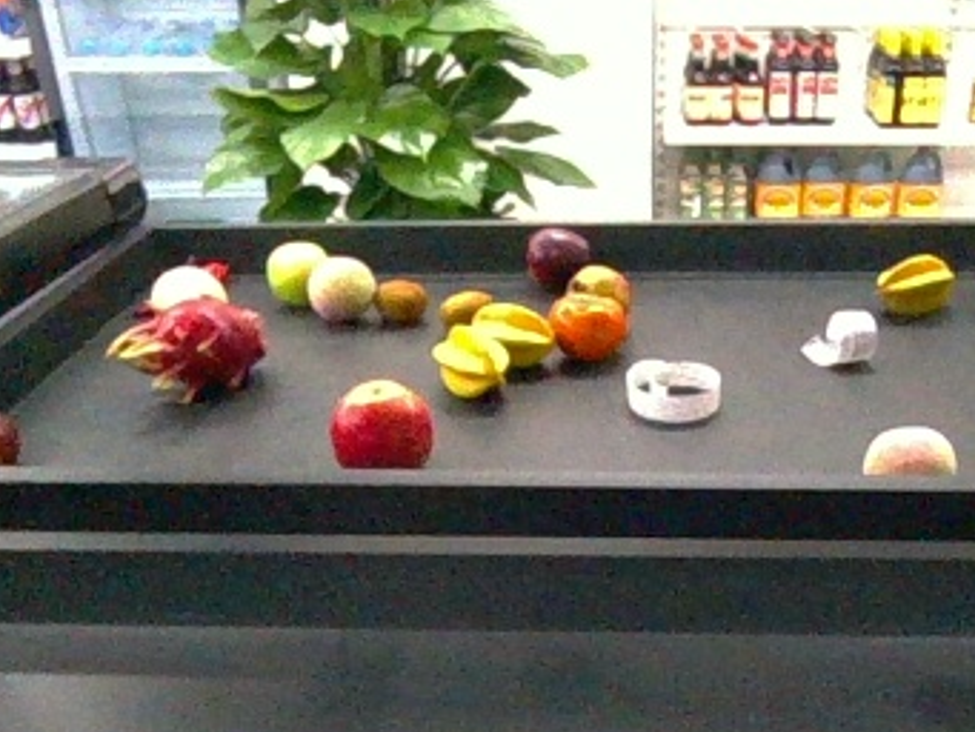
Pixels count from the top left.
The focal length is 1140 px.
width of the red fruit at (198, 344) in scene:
9.0cm
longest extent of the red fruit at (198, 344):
13.1cm
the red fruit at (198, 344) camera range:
115.0cm
